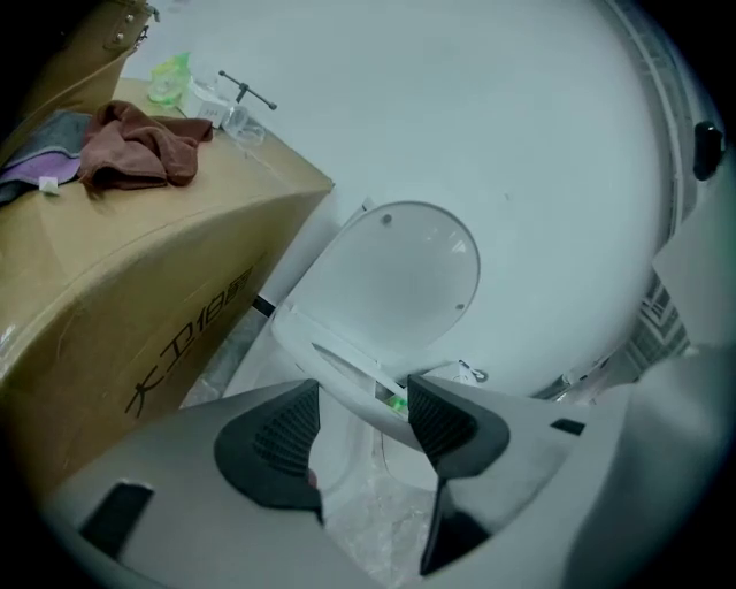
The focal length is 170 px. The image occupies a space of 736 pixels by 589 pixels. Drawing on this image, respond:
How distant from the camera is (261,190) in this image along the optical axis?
184 mm

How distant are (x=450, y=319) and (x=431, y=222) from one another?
245 millimetres

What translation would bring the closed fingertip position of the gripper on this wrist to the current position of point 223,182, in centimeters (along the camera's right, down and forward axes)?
(-16.6, -17.8, 3.0)

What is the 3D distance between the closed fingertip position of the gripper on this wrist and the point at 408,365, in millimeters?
914

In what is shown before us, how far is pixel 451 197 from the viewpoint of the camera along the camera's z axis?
453 millimetres

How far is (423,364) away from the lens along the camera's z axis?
3.001ft

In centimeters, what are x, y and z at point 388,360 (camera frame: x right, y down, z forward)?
(6.4, 19.7, 49.4)

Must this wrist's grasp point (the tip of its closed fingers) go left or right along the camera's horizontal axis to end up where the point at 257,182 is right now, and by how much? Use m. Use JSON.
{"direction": "left", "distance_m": 0.155}

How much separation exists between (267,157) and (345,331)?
0.433 meters

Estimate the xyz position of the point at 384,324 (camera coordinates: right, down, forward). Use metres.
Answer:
(0.045, 0.076, 0.422)

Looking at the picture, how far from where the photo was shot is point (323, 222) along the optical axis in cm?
52.6

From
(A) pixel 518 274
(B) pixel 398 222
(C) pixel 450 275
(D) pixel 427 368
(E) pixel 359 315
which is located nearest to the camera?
(B) pixel 398 222

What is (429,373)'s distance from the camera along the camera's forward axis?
2.936ft

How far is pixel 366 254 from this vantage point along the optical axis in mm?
331

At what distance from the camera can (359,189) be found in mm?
462

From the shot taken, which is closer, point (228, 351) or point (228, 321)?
point (228, 321)

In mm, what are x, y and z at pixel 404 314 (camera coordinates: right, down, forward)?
(90, 48, 405)

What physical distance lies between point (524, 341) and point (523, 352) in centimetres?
14.2

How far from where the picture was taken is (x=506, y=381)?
3.560ft

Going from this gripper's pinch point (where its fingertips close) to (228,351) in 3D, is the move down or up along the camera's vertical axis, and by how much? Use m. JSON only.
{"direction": "down", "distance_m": 0.169}

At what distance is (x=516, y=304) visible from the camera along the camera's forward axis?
2.171 ft

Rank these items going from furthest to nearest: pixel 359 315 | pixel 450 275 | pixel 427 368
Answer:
pixel 427 368
pixel 359 315
pixel 450 275

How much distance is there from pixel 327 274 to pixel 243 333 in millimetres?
574

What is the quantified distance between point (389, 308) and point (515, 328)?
0.837 meters

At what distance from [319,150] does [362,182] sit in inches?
6.20

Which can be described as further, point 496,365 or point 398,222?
point 496,365

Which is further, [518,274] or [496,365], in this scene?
[496,365]
